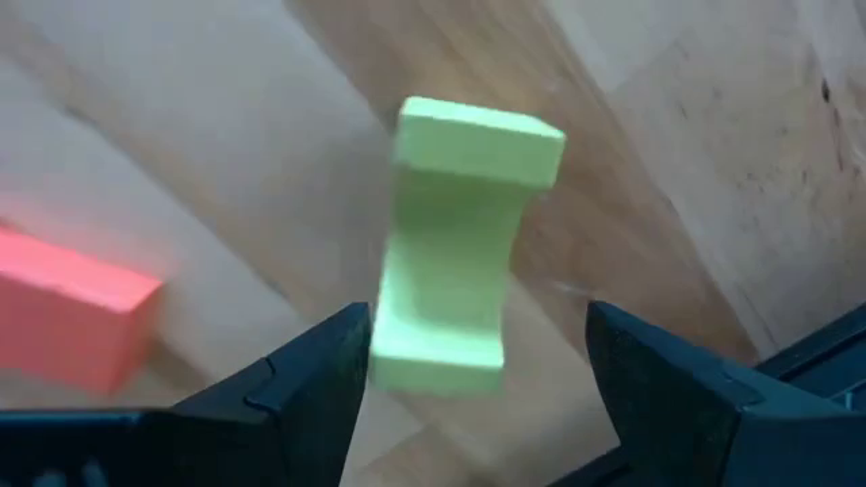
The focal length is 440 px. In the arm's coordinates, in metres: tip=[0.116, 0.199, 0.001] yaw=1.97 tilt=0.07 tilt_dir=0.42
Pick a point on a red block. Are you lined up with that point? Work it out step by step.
Red block: at (76, 302)
Going straight down, the gripper lands at: (484, 318)
Error right in the image ≈ -0.098 m
Error up in the image ≈ 0.007 m
Image right, in the arm's axes = (cos(yaw), sin(yaw)) = (cos(1.97), sin(1.97)) = (-0.389, 0.921)
Image up, in the arm's axes = (-sin(yaw), cos(yaw)) = (-0.921, -0.389)
Move = error right × image right + error up × image up = -0.098 × (-0.389, 0.921) + 0.007 × (-0.921, -0.389) = (0.032, -0.093) m
New position = tip + move = (0.116, 0.199) + (0.032, -0.093) = (0.148, 0.106) m
Distance to move = √(0.032² + (-0.093)²) = 0.098 m
Lined up (within 0.02 m)? 0.098 ≥ 0.02, so no
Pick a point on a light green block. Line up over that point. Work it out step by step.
Light green block: at (479, 154)
Going straight down, the gripper lands at: (484, 318)
Error right in the image ≈ -0.004 m
Error up in the image ≈ 0.043 m
Image right, in the arm's axes = (cos(yaw), sin(yaw)) = (cos(1.97), sin(1.97)) = (-0.389, 0.921)
Image up, in the arm's axes = (-sin(yaw), cos(yaw)) = (-0.921, -0.389)
Move = error right × image right + error up × image up = -0.004 × (-0.389, 0.921) + 0.043 × (-0.921, -0.389) = (-0.038, -0.020) m
New position = tip + move = (0.116, 0.199) + (-0.038, -0.020) = (0.078, 0.179) m
Distance to move = √((-0.038)² + (-0.020)²) = 0.043 m
Already lined up (within 0.02 m)? 0.043 ≥ 0.02, so no
